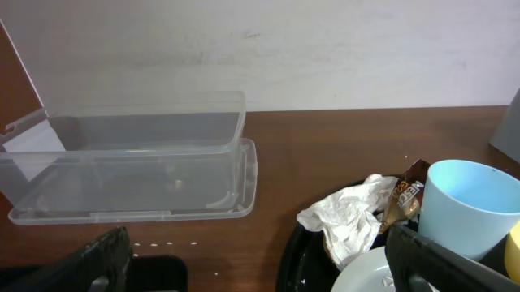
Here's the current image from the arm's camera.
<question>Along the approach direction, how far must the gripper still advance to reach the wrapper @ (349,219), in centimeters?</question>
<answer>approx. 13.9 centimeters</answer>
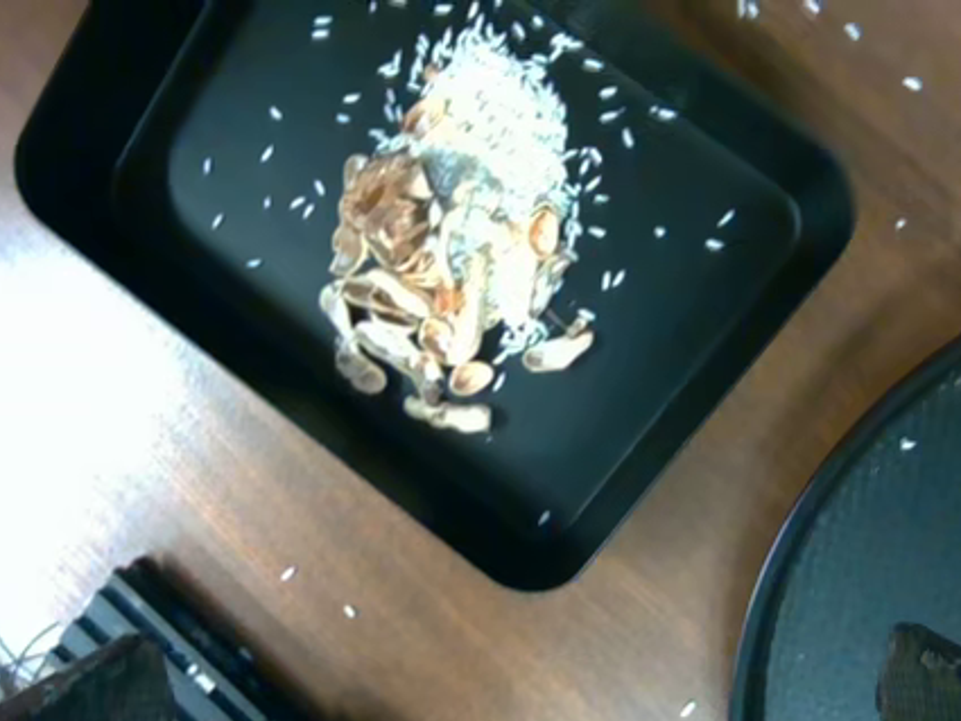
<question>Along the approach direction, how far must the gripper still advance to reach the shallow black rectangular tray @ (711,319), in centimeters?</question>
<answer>approx. 19.9 centimeters</answer>
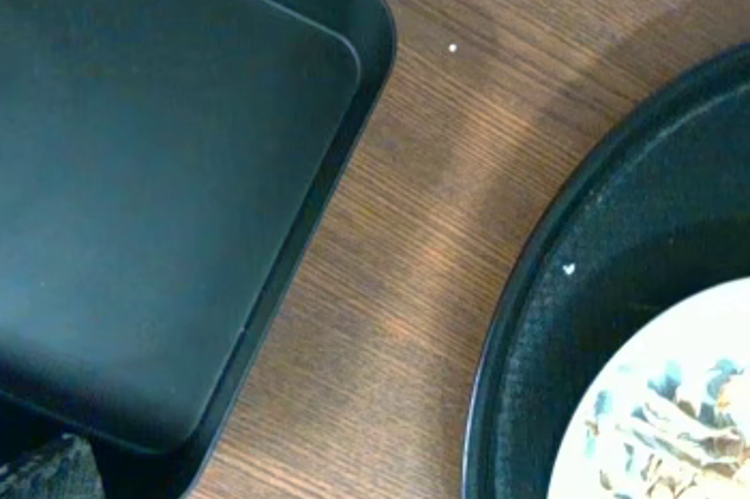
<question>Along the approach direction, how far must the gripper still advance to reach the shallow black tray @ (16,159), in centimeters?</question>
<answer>approx. 15.6 centimeters</answer>
